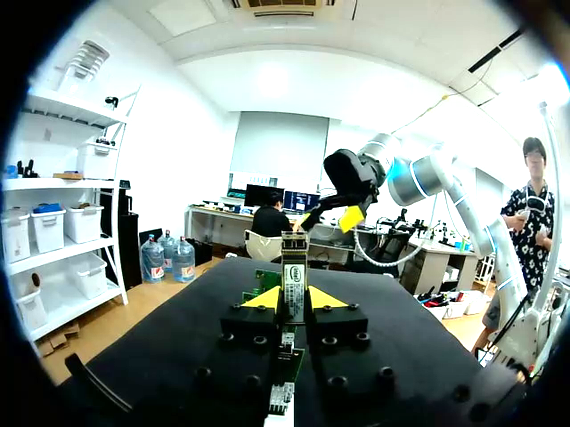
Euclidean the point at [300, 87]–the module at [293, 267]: 2.67 m.
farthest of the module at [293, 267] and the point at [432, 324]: The point at [432, 324].
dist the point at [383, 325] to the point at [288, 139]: 3.21 m.
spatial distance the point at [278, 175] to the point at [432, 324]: 3.10 m.
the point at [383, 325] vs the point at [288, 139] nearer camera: The point at [383, 325].
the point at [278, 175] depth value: 3.19 m.
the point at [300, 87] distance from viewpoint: 2.09 m.
